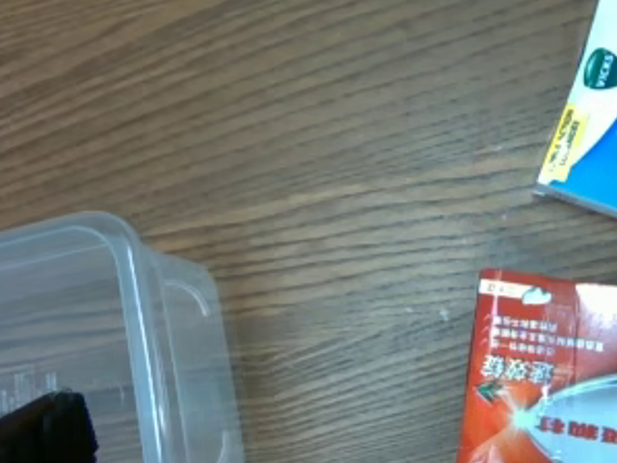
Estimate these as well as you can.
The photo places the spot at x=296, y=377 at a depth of 33 centimeters.
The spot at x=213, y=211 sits 35 centimeters from the camera.
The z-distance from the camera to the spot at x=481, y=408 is 27 centimeters.
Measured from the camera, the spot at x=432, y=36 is 33 centimeters away.
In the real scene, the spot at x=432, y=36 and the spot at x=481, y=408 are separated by 18 centimeters, point to point.
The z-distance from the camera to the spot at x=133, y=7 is 38 centimeters.
